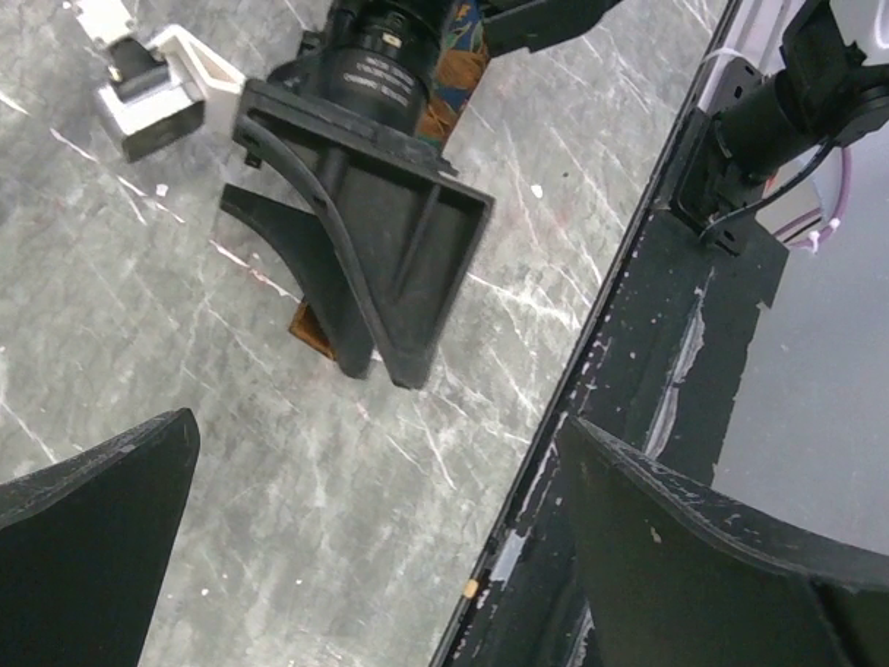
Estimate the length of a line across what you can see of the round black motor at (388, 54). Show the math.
Physical size ~ 4.9 cm
Endpoints: (328, 36), (435, 68)
Size in pixels = sqrt((435 - 328)**2 + (68 - 36)**2) = 112 px
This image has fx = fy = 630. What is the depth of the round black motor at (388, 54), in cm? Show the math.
Depth = focal length * physical size / size in pixels = 630 * 4.9 / 112 = 27.6 cm
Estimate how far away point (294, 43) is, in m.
0.40
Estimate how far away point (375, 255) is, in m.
0.24
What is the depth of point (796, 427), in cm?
45.9
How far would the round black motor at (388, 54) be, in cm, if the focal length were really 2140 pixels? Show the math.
Depth = focal length * physical size / size in pixels = 2140 * 4.9 / 112 = 93.6 cm
